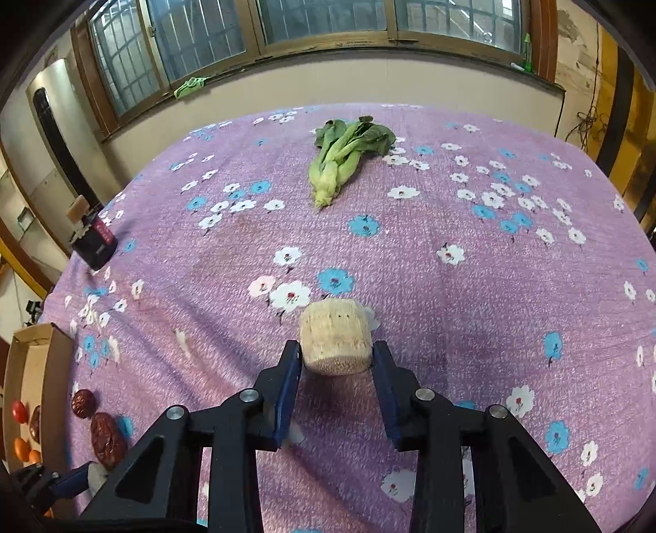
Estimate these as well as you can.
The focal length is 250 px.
Question: need width of the pale short cylinder
Answer: Roughly 35mm.

Question: Could you estimate how far the pale short cylinder is from the camera?
Answer: Roughly 106mm.

